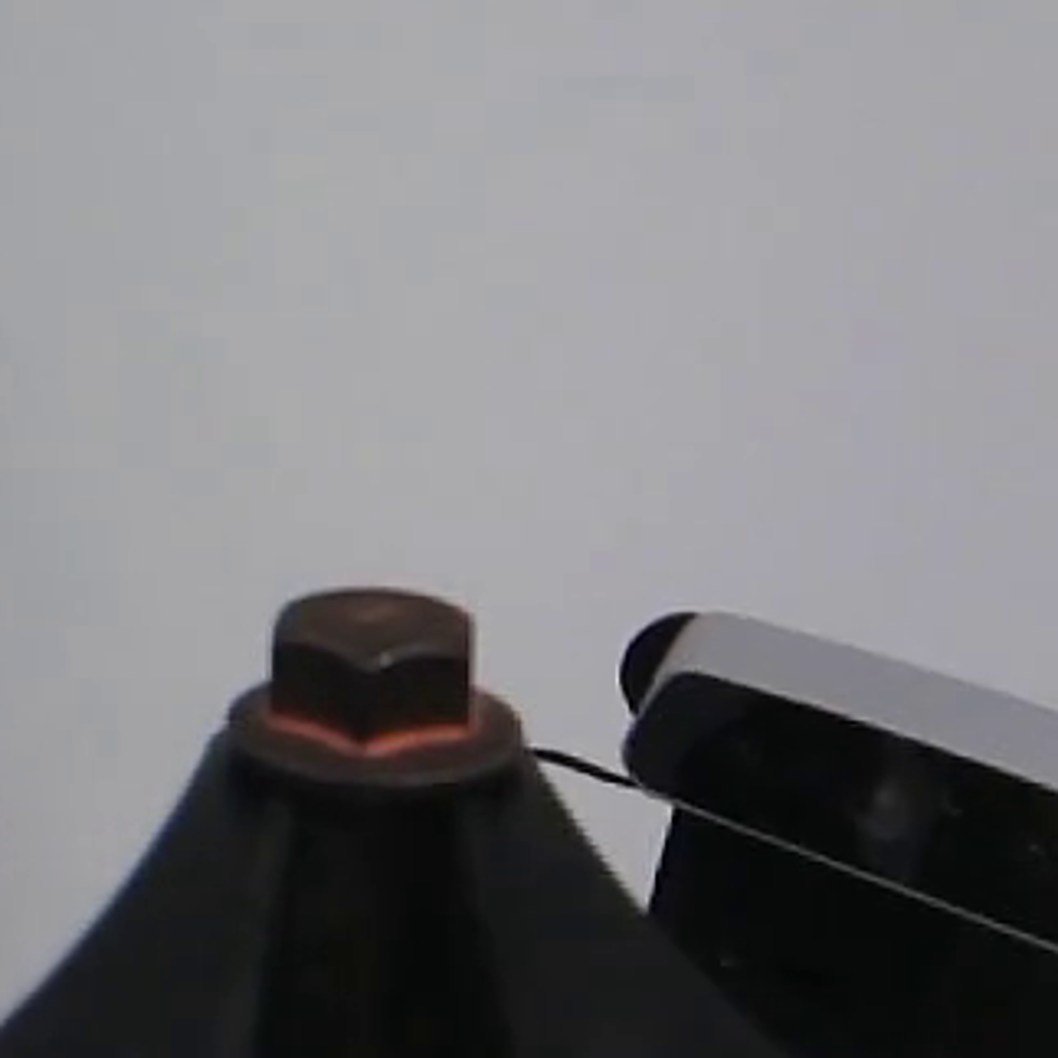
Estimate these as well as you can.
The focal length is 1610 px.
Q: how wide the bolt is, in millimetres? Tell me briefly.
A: Side to side, the width of the bolt is about 13 millimetres.
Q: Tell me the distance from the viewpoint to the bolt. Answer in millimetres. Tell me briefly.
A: The bolt has a depth from the camera of 103 millimetres.
